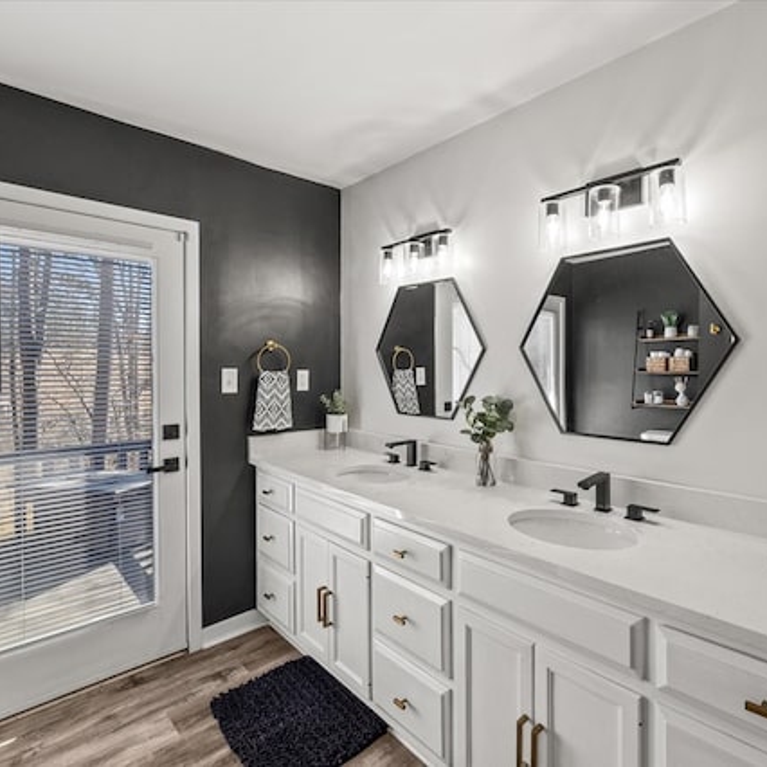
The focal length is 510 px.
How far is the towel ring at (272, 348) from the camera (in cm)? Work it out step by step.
Edges: (255, 356), (290, 356)
Actual size ≈ 18.7 cm
Size in pixels = 290 - 255 = 35 px
Depth = focal length · actual size / size in pixels = 510 · 18.7 / 35 = 272.5 cm
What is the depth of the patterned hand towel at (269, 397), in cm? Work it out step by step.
Edges: (272, 370), (272, 432)
Actual size ≈ 32.7 cm
Size in pixels = 432 - 370 = 62 px
Depth = focal length · actual size / size in pixels = 510 · 32.7 / 62 = 269.0 cm
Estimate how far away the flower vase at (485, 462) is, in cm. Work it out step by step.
Edges: (486, 442), (486, 487)
Actual size ≈ 18.3 cm
Size in pixels = 487 - 442 = 45 px
Depth = focal length · actual size / size in pixels = 510 · 18.3 / 45 = 207.4 cm
